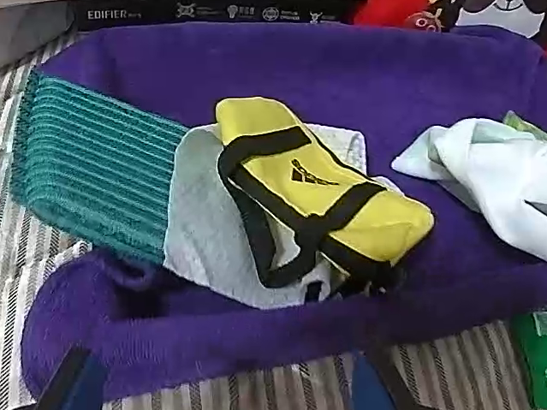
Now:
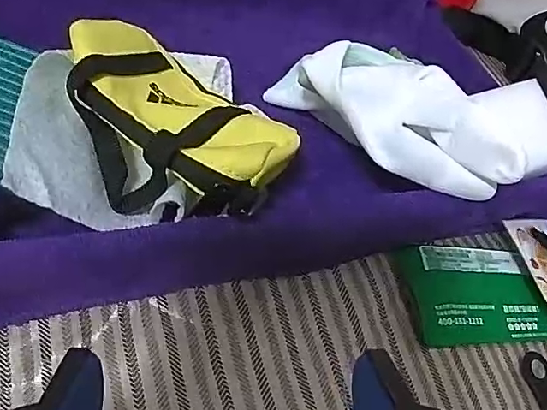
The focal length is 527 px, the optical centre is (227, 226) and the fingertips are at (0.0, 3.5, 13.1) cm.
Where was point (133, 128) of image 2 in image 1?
[284, 212]
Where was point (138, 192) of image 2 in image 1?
[285, 267]
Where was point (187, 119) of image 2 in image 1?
[331, 199]
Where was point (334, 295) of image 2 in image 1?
[457, 361]
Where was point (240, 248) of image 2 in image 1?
[379, 324]
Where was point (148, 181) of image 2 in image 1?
[295, 258]
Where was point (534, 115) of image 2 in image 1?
out of view
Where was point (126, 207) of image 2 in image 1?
[274, 282]
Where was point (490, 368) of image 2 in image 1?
out of view
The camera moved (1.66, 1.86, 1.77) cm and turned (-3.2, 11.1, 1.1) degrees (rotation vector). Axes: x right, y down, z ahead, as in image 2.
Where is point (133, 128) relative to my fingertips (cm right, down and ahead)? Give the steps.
In image 1: (284, 212)
Lens distortion: small
Without the rotation = (284, 212) rotated by (3.2, -11.1, -1.1) degrees = (181, 182)
Disparity in y = 182 − 128 = 54 px
Pixels from centre = 182 − 226 = -44 px
Depth = (focal length × move down − pixels from centre × move ahead) ÷ disparity = (527 × 1.86 − (-44) × 1.77) ÷ 54 = (980.22 − (-77.88)) ÷ 54 = 1058.1 ÷ 54 = 19.6 cm
Right of the camera = (x − centre x) × depth ÷ focal length = (133 − 227) × 19.6 ÷ 527 = -3.5 cm
Down from the camera = (y − centre y) × depth ÷ focal length = (128 − 226) × 19.6 ÷ 527 = -3.6 cm
From the fingertips = (right, down, depth) − fingertips = (-3.5, -3.6, 19.6) − (0.0, 3.5, 13.1) = (-3.5, -7.1, 6.5) cm
Between the fingers? no
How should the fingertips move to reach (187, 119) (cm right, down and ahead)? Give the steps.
In image 1: (331, 199)
Lens distortion: small
Without the rotation = (331, 199) rotated by (3.2, -11.1, -1.1) degrees = (227, 169)
Disparity in y = 169 − 119 = 50 px
Pixels from centre = 169 − 226 = -57 px
Depth = (focal length × move down − pixels from centre × move ahead) ÷ disparity = (527 × 1.86 − (-57) × 1.77) ÷ 50 = (980.22 − (-100.89)) ÷ 50 = 1081.11 ÷ 50 = 21.6 cm
Right of the camera = (x − centre x) × depth ÷ focal length = (187 − 227) × 21.6 ÷ 527 = -1.6 cm
Down from the camera = (y − centre y) × depth ÷ focal length = (119 − 226) × 21.6 ÷ 527 = -4.4 cm
From the fingertips = (right, down, depth) − fingertips = (-1.6, -4.4, 21.6) − (0.0, 3.5, 13.1) = (-1.6, -7.9, 8.5) cm
Between the fingers? no
